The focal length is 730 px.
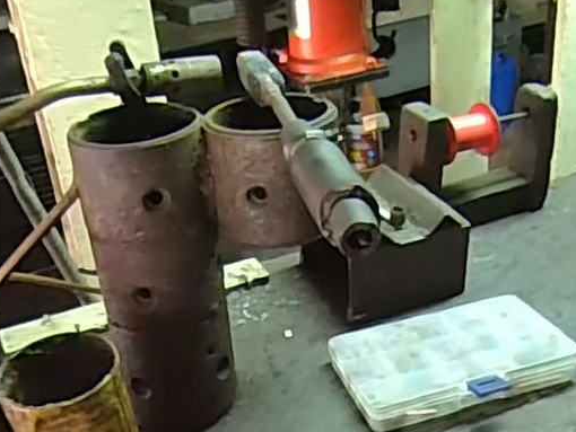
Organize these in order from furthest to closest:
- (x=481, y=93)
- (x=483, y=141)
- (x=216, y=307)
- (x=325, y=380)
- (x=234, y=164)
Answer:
(x=481, y=93)
(x=483, y=141)
(x=325, y=380)
(x=216, y=307)
(x=234, y=164)

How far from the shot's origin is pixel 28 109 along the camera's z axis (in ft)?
1.629

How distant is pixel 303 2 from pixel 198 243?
53.5 centimetres

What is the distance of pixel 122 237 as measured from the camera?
0.473 metres

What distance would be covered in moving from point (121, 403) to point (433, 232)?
0.317 metres

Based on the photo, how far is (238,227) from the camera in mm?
482

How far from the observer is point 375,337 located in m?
0.598

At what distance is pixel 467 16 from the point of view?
1.239 meters

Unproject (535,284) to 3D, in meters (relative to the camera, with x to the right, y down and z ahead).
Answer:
(0.232, 0.065, 0.688)

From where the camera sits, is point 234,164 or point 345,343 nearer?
point 234,164

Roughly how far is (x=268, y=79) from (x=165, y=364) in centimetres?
21.2

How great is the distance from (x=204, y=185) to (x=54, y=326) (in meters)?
0.265

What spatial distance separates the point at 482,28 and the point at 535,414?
87.7cm

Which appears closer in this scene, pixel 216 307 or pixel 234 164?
pixel 234 164

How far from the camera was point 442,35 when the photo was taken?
48.67 inches

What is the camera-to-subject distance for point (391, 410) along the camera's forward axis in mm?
526

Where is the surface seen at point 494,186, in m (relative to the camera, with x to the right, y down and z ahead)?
(0.220, -0.031, 0.786)

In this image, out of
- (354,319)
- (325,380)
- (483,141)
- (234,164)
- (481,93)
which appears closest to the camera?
(234,164)

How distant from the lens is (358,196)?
0.337 meters

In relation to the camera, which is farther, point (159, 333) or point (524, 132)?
point (524, 132)

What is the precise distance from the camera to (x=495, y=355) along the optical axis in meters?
0.568

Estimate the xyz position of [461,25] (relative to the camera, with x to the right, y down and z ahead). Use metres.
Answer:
(0.292, -0.321, 1.243)

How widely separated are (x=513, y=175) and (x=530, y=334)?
249 millimetres
